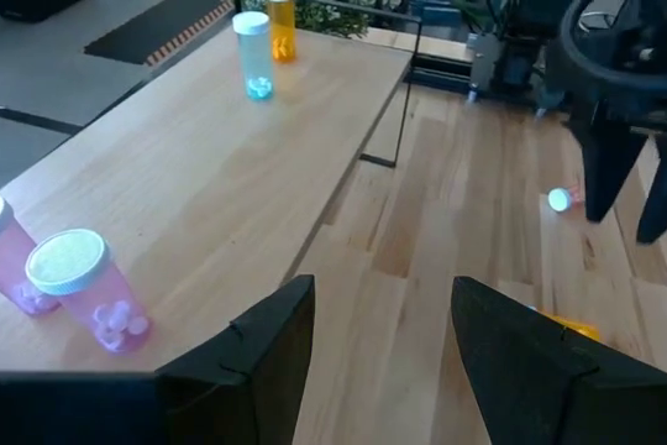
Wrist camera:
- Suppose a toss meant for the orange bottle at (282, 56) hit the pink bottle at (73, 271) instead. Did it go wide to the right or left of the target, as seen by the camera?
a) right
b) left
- b
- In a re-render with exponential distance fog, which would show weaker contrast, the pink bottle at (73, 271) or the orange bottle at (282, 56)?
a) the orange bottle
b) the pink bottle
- a
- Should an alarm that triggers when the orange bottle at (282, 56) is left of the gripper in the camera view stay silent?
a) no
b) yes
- a
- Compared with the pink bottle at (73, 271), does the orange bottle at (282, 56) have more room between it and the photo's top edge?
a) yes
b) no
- b
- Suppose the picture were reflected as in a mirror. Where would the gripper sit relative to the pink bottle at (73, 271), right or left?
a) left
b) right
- a
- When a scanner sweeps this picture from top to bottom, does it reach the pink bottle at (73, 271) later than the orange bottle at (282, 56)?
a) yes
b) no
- a
